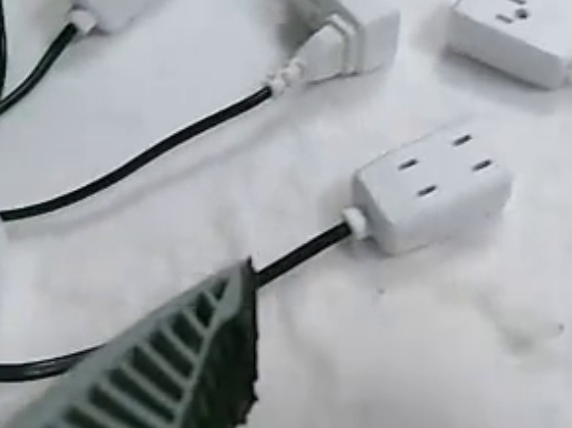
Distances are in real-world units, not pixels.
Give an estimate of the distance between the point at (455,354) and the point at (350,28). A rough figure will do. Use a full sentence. Measured in 3D, the distance from the point at (455,354) to the point at (350,28) is 11cm.
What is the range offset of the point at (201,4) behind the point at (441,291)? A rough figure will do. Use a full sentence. The point at (201,4) sits deeper in the scene than the point at (441,291), by 5cm.
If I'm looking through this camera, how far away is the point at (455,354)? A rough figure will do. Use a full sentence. From where the picture was taken, the point at (455,354) is about 26cm away.
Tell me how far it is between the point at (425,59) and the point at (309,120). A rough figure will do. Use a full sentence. The direct distance between the point at (425,59) and the point at (309,120) works out to 5cm.
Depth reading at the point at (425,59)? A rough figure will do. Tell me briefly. The point at (425,59) appears at a camera distance of 31cm.
